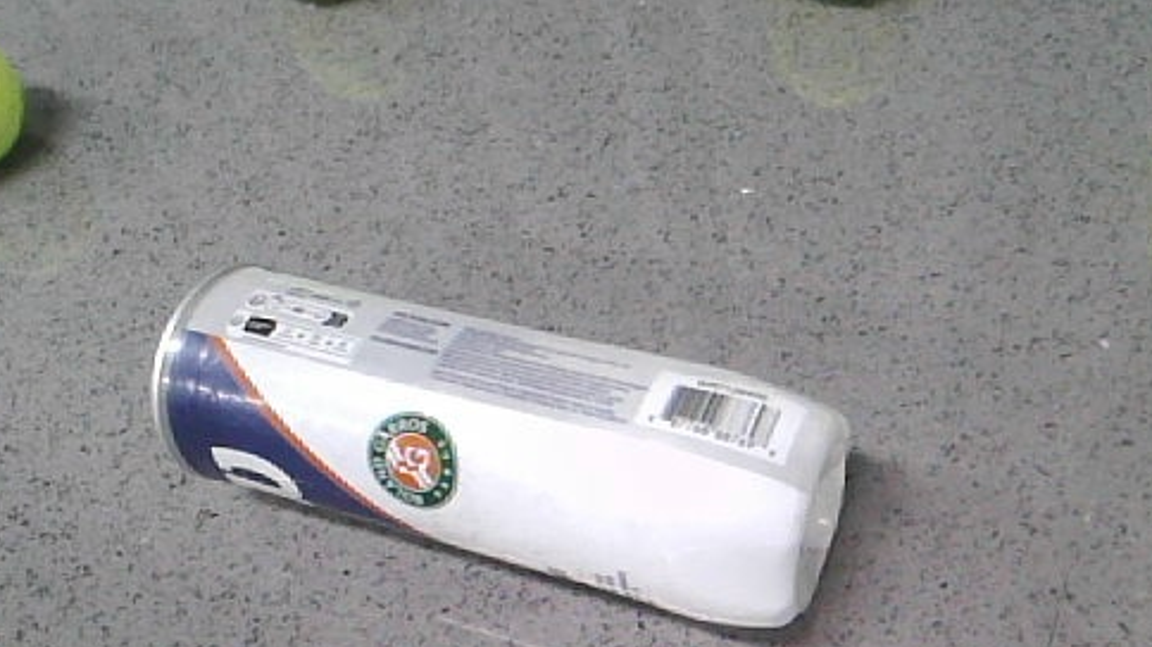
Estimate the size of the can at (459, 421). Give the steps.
Real size: about 21.3 cm
Opposite edges: (162, 335), (834, 530)
Apparent size = sqrt((834 - 162)^2 + (530 - 335)^2) = 700 px
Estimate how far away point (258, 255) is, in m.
0.48
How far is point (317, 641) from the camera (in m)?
0.38
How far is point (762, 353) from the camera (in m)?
0.42
